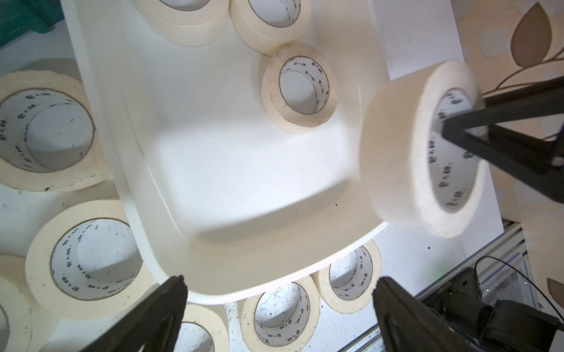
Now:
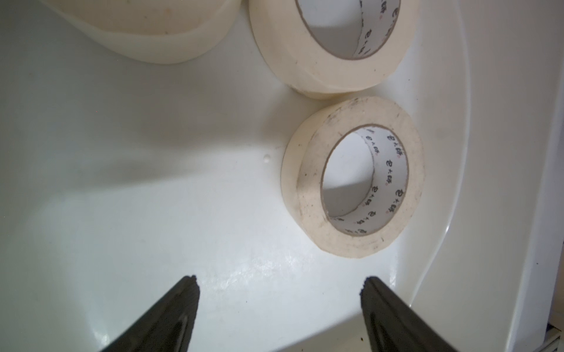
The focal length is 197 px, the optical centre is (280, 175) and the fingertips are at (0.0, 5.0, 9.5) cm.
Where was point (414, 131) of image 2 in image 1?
[325, 58]
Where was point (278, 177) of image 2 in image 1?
[260, 101]
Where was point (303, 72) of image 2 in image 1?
[259, 35]
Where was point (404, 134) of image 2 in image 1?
[319, 60]
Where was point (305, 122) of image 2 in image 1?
[267, 67]
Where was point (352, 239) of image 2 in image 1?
[304, 116]
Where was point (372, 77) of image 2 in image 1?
[295, 34]
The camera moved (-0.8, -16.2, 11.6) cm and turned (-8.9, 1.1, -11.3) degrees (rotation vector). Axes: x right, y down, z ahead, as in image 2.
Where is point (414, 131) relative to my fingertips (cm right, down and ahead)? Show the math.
Same point in image 1: (325, 58)
Lens distortion: small, but non-square pixels can throw off triangulation
Depth ≈ 15.7 cm
Right of the camera ≈ 10.6 cm
Down from the camera ≈ -3.3 cm
Offset = (right, down, depth) − fingertips = (10.6, -3.3, 15.7) − (0.0, 5.0, 9.5) = (10.6, -8.3, 6.2) cm
Between the fingers? no
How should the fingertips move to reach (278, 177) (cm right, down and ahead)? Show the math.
Same point in image 1: (260, 101)
Lens distortion: small
With the camera's turn undone = (260, 101) rotated by (8.9, -1.1, 11.3) degrees = (274, 60)
Disparity in y = 60 − 177 = -117 px
Pixels from centre = 60 − 175 = -115 px
Depth = (focal length × move down − pixels from centre × move ahead) / disparity = (197 × (-16.2) − (-115) × 11.6) / (-117) = (-3191.4 − (-1334)) / (-117) = -1857.4 / (-117) = 15.9 cm
Right of the camera = (x − centre x) × depth / focal length = (278 − 280) × 15.9 / 197 = -0.2 cm
Down from the camera = (y − centre y) × depth / focal length = (177 − 175) × 15.9 / 197 = 0.2 cm
Offset = (right, down, depth) − fingertips = (-0.2, 0.2, 15.9) − (0.0, 5.0, 9.5) = (-0.2, -4.8, 6.4) cm
Between the fingers? no
